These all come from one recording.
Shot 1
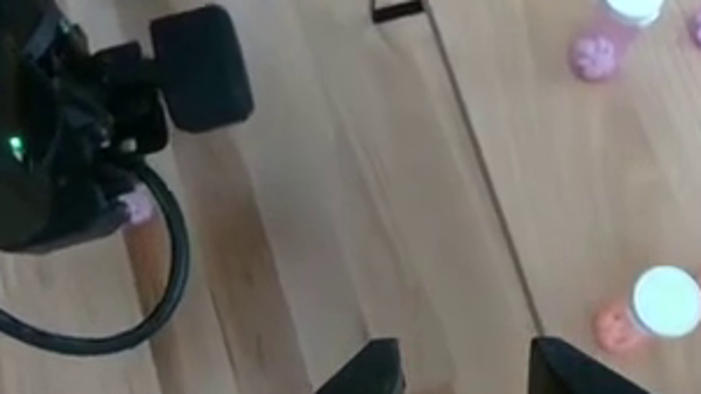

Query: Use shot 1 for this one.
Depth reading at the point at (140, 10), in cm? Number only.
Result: 54.8
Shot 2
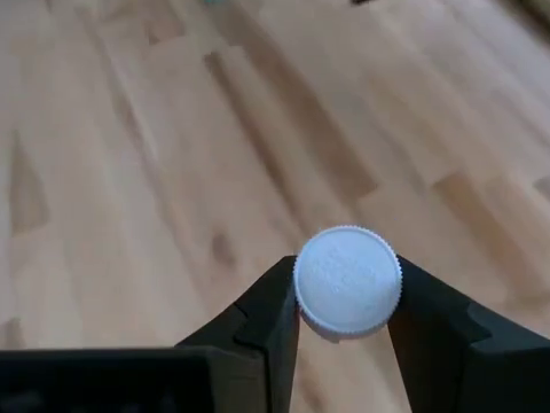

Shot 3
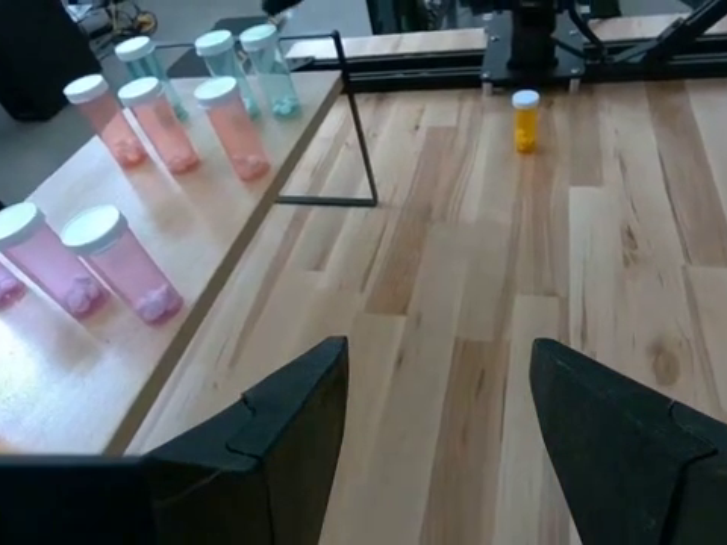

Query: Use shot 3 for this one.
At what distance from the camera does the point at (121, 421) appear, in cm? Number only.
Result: 22.2
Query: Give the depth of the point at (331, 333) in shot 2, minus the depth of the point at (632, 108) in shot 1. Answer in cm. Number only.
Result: -27.2
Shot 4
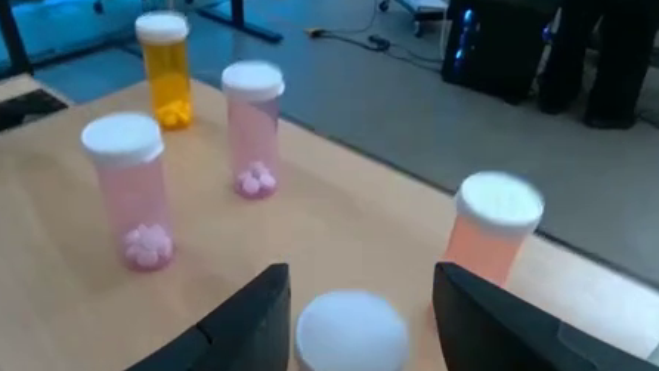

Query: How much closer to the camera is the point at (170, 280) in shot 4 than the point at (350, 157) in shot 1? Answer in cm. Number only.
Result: 31.7
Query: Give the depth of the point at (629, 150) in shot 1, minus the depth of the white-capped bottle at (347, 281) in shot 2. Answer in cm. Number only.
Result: 26.4
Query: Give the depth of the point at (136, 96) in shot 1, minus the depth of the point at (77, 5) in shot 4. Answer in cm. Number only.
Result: -283.0
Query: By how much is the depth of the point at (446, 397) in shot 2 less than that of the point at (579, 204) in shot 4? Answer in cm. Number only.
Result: 183.0
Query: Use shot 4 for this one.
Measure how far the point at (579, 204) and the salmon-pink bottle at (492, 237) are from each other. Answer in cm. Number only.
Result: 198.6
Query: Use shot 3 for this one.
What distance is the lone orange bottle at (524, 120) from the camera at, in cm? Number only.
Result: 50.0
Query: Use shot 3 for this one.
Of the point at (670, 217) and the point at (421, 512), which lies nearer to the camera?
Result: point at (421, 512)
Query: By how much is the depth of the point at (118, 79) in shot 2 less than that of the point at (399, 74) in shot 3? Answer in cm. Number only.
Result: 26.9
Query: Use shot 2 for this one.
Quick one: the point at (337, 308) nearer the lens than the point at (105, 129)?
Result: Yes
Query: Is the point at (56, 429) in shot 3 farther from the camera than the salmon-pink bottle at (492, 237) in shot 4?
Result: Yes
